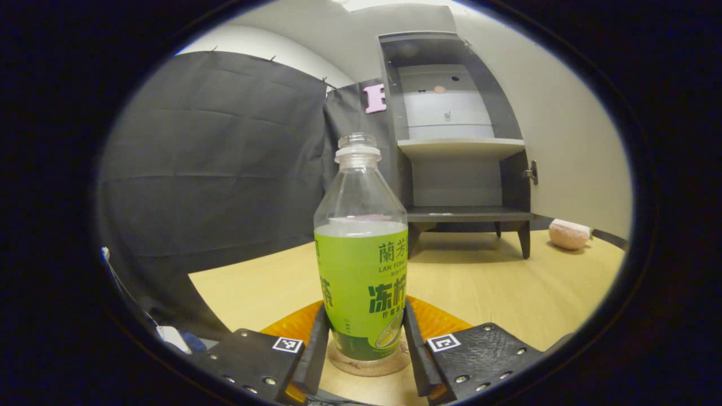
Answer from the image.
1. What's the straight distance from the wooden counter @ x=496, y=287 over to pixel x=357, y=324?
7.0 inches
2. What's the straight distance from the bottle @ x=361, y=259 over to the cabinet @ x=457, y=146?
10.4 inches
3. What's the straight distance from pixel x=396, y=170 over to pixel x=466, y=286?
8.5 inches
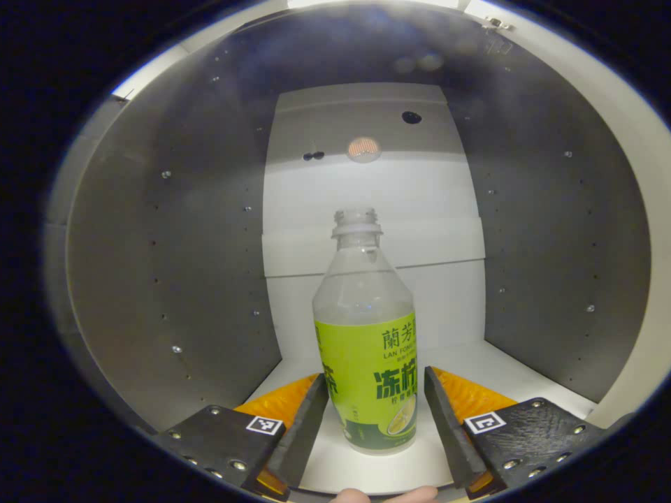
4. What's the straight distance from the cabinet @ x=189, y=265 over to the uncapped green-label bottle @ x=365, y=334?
7.4 inches
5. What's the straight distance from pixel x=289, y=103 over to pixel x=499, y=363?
26.0 inches
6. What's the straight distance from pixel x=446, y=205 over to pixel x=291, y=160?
11.2 inches
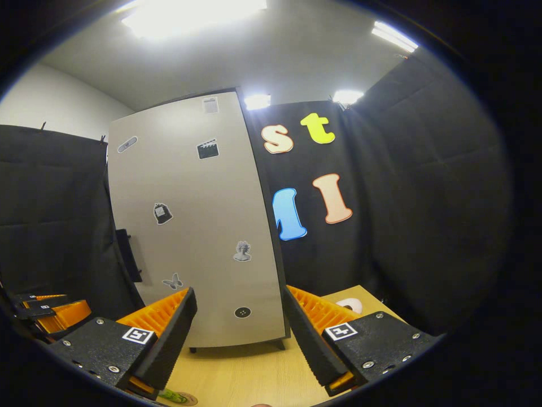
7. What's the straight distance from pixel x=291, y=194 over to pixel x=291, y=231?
8.2 inches
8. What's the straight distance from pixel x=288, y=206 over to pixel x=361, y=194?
16.8 inches
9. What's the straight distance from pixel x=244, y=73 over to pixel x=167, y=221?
81.7 inches
